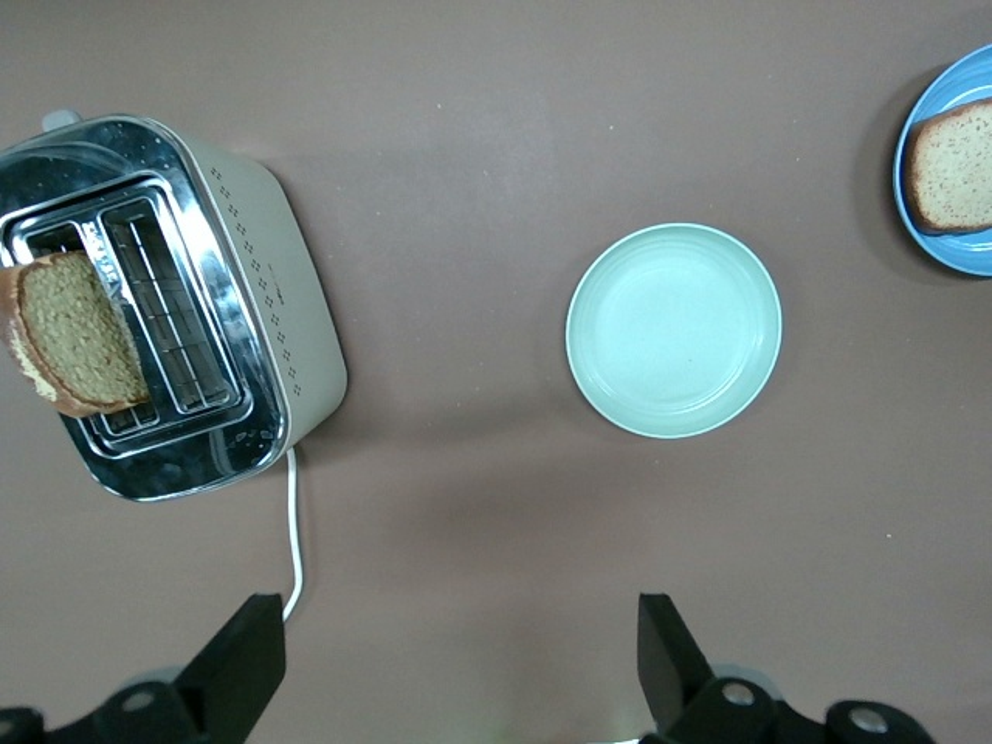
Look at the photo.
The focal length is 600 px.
Which way should the wrist camera pan, right or left, to push the toaster out of the image soonest?
=> right
From which side should air be blown at the toaster to move it toward the photo's middle, left or right?
=> left
